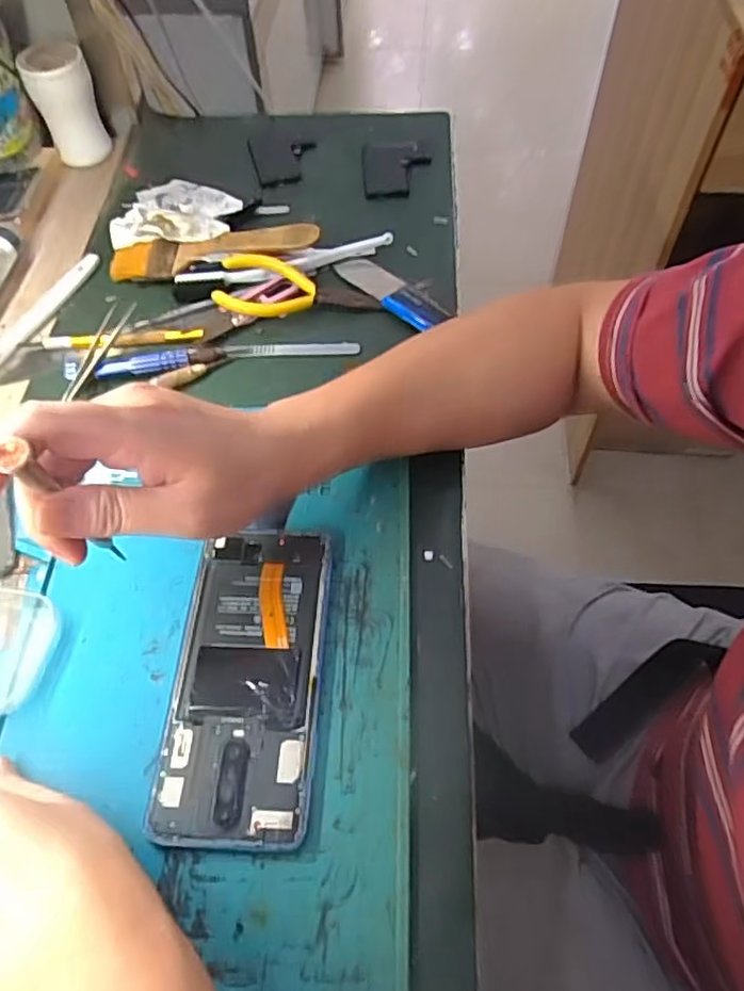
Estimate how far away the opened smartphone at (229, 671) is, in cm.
34.3
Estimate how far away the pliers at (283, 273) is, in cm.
49.1
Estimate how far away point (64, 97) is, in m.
0.559
